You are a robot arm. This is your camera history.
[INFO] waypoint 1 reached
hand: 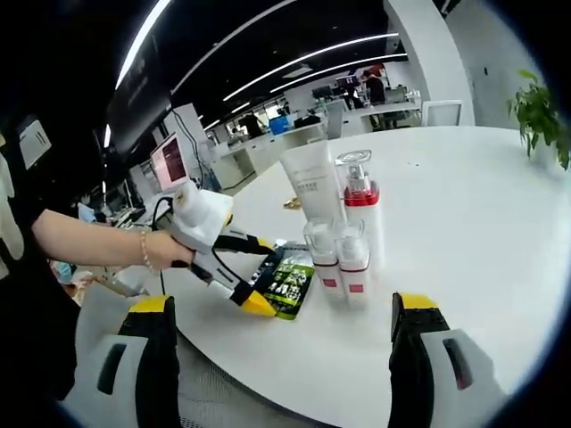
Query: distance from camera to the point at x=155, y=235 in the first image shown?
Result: 0.21 m
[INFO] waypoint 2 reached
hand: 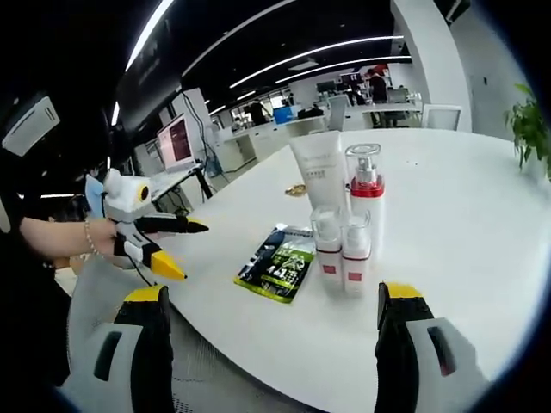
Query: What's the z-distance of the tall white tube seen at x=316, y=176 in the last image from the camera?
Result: 0.21 m
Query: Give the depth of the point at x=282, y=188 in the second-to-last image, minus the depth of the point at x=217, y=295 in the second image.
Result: 0.38 m
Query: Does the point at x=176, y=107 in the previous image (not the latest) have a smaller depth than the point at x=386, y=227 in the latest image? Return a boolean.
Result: false
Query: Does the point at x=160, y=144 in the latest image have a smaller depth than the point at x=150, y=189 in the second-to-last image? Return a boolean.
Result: true
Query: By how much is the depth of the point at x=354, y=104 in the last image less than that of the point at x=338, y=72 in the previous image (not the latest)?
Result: 1.66 m
